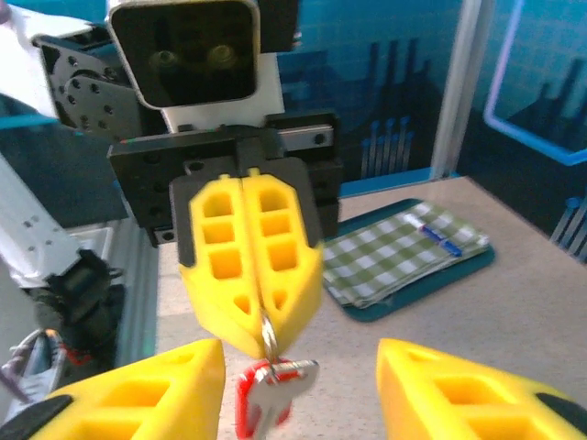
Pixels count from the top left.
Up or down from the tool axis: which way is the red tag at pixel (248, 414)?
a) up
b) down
b) down
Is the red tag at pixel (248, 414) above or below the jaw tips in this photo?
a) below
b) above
a) below
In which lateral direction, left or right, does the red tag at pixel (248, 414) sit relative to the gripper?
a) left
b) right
a) left
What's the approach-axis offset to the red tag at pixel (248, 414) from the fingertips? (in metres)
0.014 metres.
